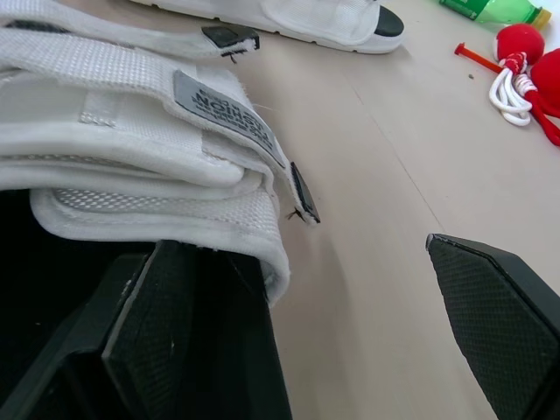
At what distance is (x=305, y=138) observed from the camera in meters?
0.204

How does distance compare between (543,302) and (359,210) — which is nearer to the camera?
(543,302)

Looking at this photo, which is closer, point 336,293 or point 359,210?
point 336,293

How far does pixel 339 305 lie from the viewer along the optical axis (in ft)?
0.452

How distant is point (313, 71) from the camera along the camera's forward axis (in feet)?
0.856

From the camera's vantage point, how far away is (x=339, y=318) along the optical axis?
0.439ft

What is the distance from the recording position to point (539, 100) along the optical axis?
12.91 inches

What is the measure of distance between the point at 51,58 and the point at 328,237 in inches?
4.75

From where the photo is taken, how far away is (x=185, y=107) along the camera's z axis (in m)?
0.083

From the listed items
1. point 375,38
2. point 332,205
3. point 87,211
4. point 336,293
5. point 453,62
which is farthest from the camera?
point 453,62

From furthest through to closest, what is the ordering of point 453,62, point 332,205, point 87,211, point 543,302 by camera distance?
1. point 453,62
2. point 332,205
3. point 87,211
4. point 543,302

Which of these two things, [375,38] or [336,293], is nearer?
[336,293]

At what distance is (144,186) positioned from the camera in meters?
0.078

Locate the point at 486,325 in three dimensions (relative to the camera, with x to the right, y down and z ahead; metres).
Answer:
(0.044, 0.025, 0.072)

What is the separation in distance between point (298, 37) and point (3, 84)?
243mm

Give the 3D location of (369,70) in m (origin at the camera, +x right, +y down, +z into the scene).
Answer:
(0.075, -0.119, 0.290)

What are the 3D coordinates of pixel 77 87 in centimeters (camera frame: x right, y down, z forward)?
(-5.0, -3.0, 8.3)

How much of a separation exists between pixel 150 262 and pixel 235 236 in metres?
0.022

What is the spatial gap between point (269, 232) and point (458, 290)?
0.163 ft

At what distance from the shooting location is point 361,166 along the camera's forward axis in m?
0.202

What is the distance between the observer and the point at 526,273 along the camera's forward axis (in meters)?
0.068

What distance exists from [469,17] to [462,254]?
548 mm
